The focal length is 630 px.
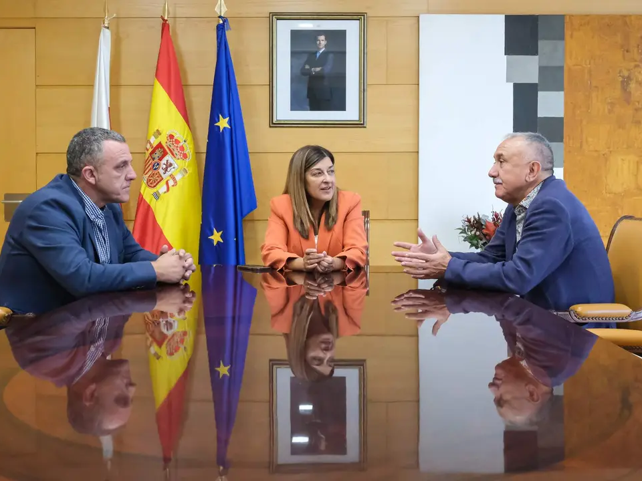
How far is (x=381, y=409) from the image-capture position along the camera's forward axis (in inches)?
29.2

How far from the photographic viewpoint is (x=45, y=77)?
450cm

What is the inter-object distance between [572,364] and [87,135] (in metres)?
1.91

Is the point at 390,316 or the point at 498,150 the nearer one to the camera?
the point at 390,316

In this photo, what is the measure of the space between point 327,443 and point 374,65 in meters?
4.12

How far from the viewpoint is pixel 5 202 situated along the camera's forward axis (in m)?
4.54

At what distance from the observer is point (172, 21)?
14.6 ft

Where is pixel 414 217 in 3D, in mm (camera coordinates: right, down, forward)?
(671, -166, 4541)

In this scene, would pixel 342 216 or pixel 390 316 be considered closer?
pixel 390 316

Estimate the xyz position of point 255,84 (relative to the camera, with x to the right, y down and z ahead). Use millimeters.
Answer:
(-467, -1107, 4463)

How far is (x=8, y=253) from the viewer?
213 centimetres

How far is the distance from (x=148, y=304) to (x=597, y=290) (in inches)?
61.0

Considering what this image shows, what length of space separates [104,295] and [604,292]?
1.70 metres

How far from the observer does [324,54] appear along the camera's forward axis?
445cm

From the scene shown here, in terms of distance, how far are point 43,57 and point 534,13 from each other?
3511 mm

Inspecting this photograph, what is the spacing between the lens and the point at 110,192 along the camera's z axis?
2285 millimetres

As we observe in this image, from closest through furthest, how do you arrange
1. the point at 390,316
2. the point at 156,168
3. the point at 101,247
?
the point at 390,316
the point at 101,247
the point at 156,168

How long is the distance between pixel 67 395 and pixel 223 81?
12.1 ft

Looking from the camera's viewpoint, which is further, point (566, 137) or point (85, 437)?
point (566, 137)

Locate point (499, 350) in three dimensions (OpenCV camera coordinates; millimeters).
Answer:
(299, 184, 1059)

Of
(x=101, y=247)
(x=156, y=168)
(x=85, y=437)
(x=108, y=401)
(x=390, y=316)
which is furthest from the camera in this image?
(x=156, y=168)

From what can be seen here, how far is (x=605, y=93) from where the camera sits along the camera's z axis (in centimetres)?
448

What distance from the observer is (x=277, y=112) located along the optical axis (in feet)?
14.6
